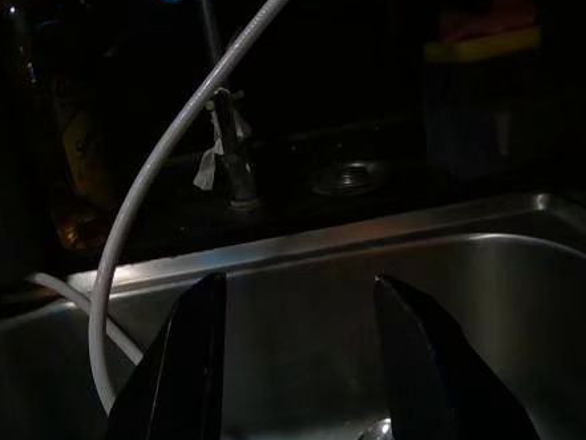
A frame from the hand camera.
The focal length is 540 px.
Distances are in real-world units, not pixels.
What's the distance between point (13, 79) and point (51, 165)? Round it. Say it as you would aloud.
Seven centimetres
Estimate the camera's range to point (371, 122). Round it. Say it as you would aloud.
Fifty-three centimetres
what depth is point (420, 322) at
Round it. Say it as you would aloud.
Nine centimetres
I'm trying to figure out if point (207, 217) or point (13, 79) is closer to the camera. Which?
Point (13, 79)
Depth reading at point (5, 160)? Round it. Say it as you would aloud.
Forty-one centimetres
Determine whether point (261, 217) is positioned at a distance of less than 30 centimetres from the camera.
No
Point (51, 165) is how far from the camera? Round it. Say it as you would aloud.
Forty-four centimetres
